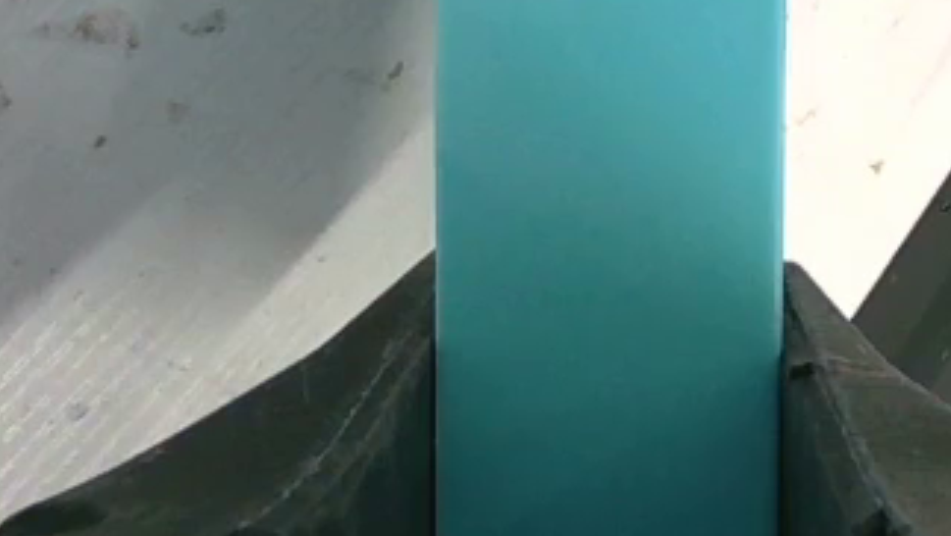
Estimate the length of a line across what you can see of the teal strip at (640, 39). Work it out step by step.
Physical size ~ 2.9 cm
Edge pixels: (443, 38), (782, 40)
Size in pixels = sqrt((782 - 443)**2 + (40 - 38)**2) = 339 px
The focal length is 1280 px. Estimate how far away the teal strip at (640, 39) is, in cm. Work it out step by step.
Depth = focal length * physical size / size in pixels = 1280 * 2.9 / 339 = 10.9 cm
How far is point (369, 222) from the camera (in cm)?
18.8
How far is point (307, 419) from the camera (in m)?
0.094
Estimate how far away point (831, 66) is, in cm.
28.5
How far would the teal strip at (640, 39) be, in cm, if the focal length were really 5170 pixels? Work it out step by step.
Depth = focal length * physical size / size in pixels = 5170 * 2.9 / 339 = 44.2 cm
